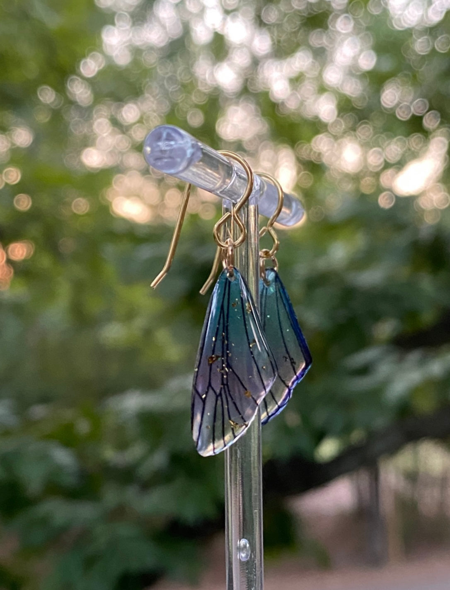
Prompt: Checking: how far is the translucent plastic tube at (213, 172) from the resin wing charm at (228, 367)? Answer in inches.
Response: 1.0 inches

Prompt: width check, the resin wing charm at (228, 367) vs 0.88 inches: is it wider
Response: no

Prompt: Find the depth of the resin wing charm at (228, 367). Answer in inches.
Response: 4.8 inches

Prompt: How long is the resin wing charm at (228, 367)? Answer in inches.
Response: 1.0 inches

